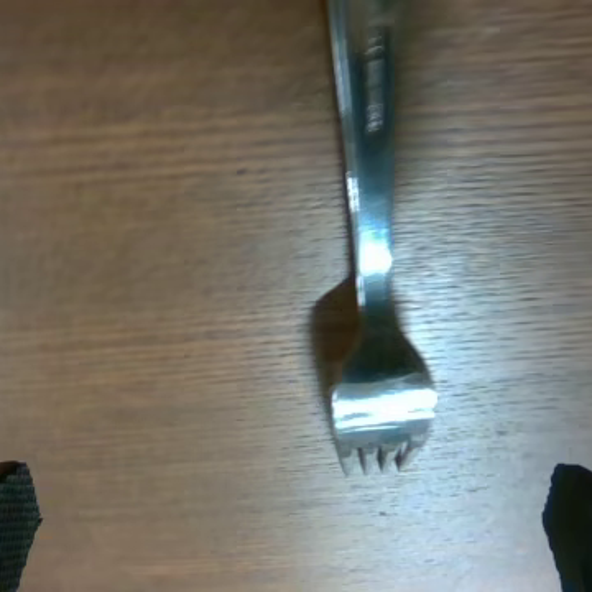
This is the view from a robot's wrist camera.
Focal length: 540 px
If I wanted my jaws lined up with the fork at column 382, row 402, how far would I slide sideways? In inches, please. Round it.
Right 1 inch.
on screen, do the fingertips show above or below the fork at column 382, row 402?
In the picture, the fingertips are below the fork at column 382, row 402.
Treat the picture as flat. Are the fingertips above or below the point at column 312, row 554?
In the picture, the fingertips are above the point at column 312, row 554.
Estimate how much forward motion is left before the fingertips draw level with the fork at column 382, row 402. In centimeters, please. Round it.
4 centimeters.
